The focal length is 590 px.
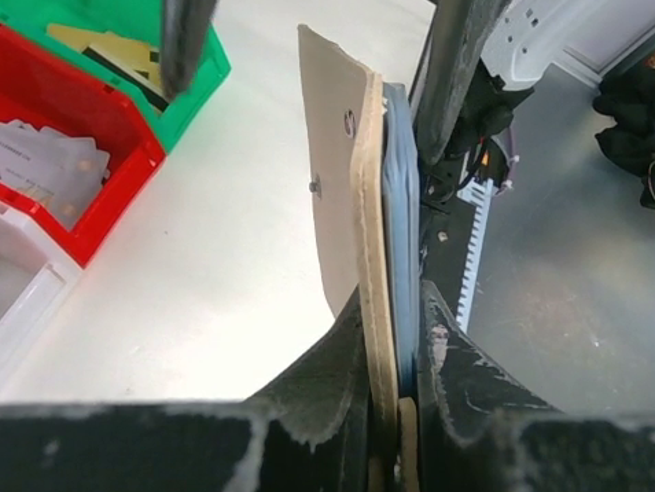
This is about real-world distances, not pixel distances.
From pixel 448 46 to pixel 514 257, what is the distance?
56.7cm

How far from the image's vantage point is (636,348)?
0.685m

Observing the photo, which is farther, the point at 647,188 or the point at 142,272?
the point at 647,188

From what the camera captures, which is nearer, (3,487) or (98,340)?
(3,487)

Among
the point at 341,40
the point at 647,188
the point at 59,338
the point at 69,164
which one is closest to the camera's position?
the point at 59,338

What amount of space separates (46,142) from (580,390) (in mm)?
573

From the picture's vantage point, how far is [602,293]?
2.295 ft

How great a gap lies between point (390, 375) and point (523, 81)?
0.525 meters

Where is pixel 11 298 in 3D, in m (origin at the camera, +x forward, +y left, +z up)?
(0.467, 0.228, -0.038)

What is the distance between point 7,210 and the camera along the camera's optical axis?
0.421 metres

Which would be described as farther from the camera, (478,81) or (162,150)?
(478,81)

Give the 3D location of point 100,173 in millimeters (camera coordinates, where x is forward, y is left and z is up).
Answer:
(519, 186, 61)

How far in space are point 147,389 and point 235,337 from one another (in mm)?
79

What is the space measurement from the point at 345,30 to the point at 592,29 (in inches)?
15.32

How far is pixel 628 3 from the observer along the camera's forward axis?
2.538ft

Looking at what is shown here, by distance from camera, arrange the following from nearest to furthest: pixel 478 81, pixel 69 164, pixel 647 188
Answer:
pixel 69 164 < pixel 478 81 < pixel 647 188

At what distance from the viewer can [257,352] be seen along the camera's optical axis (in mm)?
522

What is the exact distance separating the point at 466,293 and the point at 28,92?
1.446 feet

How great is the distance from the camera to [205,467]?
3.4 cm

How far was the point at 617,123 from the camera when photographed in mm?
837

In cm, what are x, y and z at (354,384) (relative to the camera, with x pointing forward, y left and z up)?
(8.6, -0.4, -2.0)

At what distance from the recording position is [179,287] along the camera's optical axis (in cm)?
51.9

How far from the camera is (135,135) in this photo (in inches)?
19.76
